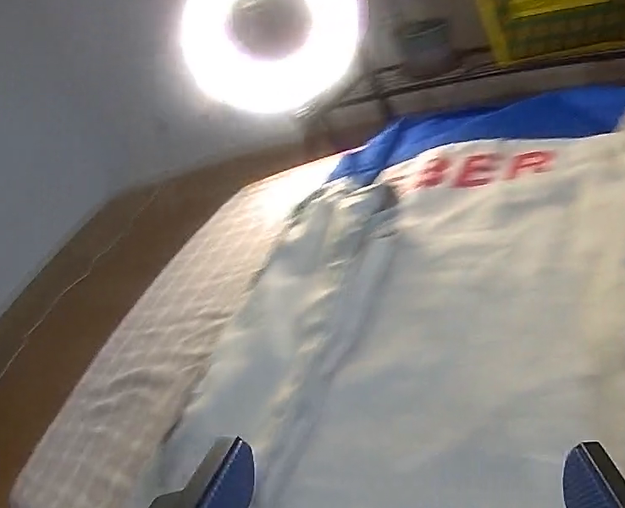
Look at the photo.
<question>Give the depth of the spot at pixel (262, 246) relative to the camera.</question>
<answer>26.0 inches</answer>
<question>Give the depth of the spot at pixel (42, 36) relative to the camera.</question>
<answer>94.8 inches</answer>
<question>Give the depth of the spot at pixel (394, 309) relative to the camera.</question>
<answer>15.8 inches</answer>
<question>Give the depth of the spot at pixel (14, 220) relative to the camera.</question>
<answer>99.4 inches</answer>
<question>Give the depth of the spot at pixel (256, 85) relative to the camera.</question>
<answer>33.6 inches</answer>
